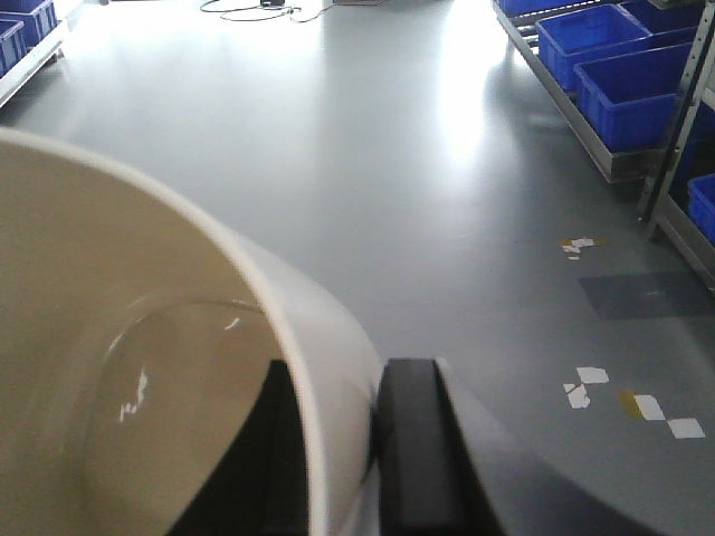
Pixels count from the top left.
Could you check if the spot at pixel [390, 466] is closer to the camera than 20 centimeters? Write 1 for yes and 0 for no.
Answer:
1
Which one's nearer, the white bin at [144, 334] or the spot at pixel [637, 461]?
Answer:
Closer: the white bin at [144, 334]
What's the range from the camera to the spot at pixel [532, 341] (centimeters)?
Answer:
Estimated at 140.4 centimeters.
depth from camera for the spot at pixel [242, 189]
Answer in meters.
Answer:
It's 2.019 meters away.
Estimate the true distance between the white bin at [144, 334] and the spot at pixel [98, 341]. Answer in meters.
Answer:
Estimated: 0.013 meters.
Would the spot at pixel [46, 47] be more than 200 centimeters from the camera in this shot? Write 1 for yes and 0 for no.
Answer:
1
